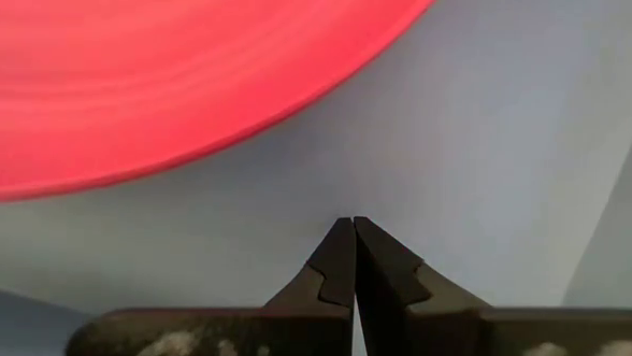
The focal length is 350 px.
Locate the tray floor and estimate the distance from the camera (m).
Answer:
[497, 140], 0.117 m

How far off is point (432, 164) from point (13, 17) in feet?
0.42

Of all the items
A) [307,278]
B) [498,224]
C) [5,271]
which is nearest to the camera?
[307,278]

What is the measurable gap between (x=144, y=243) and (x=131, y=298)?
1.8 cm

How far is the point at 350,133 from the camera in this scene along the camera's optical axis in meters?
0.11

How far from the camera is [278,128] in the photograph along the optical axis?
10.7cm

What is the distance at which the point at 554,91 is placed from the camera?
0.386ft

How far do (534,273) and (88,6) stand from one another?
0.17 m

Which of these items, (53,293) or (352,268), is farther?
(53,293)

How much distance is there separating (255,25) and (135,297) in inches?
3.58

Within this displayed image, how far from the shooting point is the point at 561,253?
126 millimetres

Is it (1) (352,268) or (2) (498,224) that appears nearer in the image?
(1) (352,268)

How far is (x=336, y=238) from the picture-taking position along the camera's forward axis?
0.267 ft

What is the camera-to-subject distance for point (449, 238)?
12.1cm

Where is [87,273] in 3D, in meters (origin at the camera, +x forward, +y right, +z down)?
(0.104, -0.067, 0.028)

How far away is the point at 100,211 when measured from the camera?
0.341 ft

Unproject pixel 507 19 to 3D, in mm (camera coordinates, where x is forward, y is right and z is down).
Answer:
(112, 63, -52)

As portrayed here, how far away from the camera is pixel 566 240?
127mm
